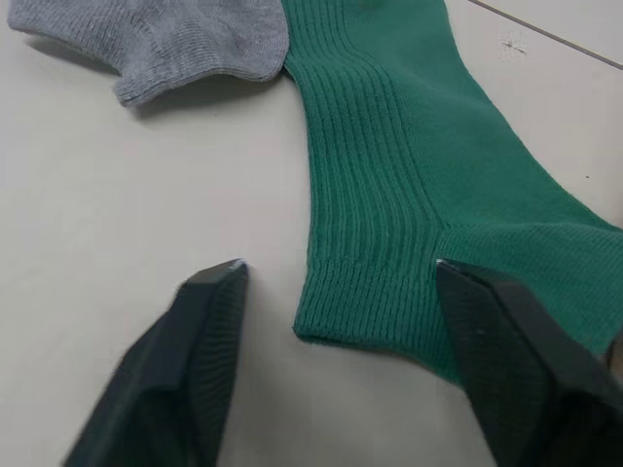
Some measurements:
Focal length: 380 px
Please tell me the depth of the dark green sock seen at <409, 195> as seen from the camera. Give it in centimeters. 11.6 centimeters.
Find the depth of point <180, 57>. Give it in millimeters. 119 millimeters.
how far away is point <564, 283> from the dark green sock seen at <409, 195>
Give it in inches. 1.8 inches.
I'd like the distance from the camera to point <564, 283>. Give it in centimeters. 9.6 centimeters.
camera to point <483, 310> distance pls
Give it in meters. 0.076 meters.
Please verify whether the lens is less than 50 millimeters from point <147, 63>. No.
